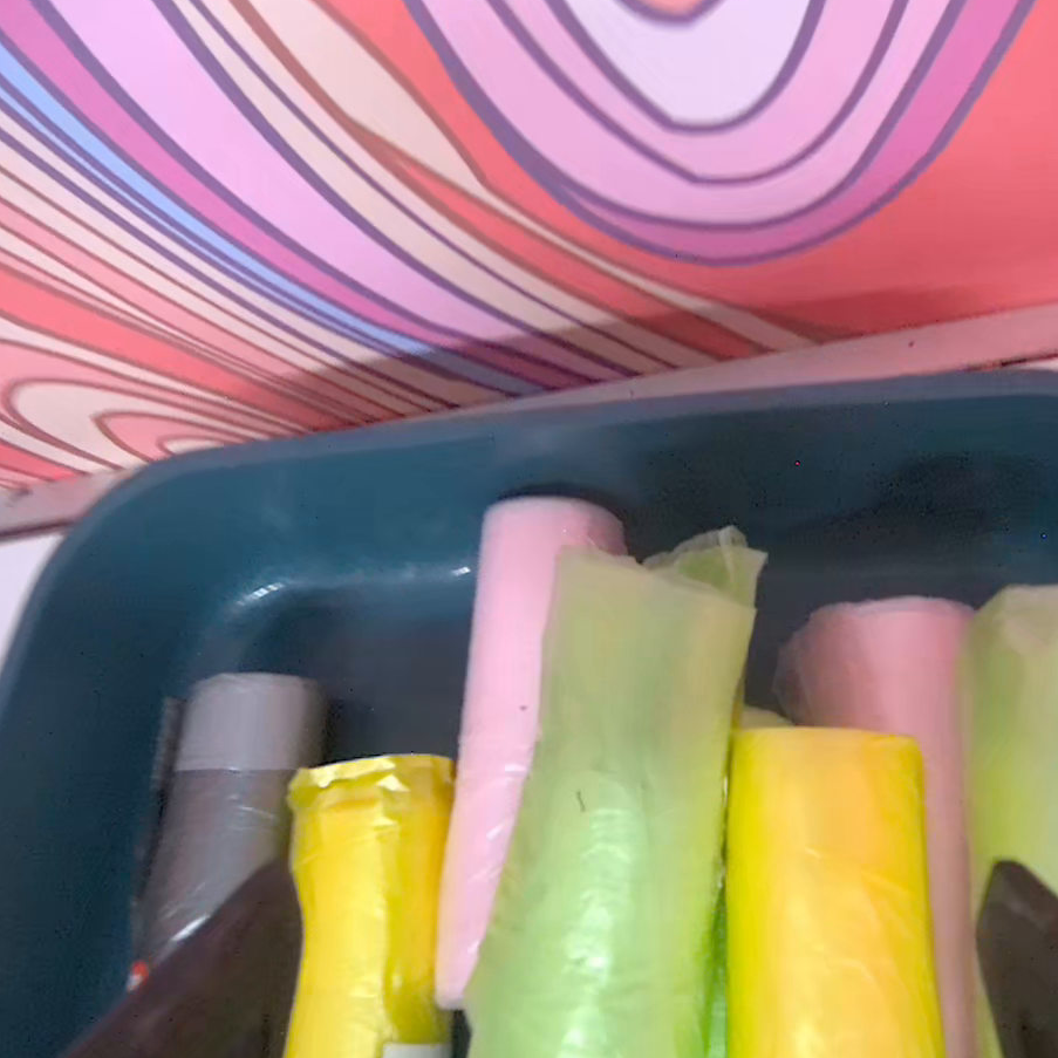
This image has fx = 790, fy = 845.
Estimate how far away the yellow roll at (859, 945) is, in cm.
16.2
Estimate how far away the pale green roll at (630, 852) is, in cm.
17.0
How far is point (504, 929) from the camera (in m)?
0.170
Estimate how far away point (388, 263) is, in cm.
29.1
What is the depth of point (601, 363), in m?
0.346
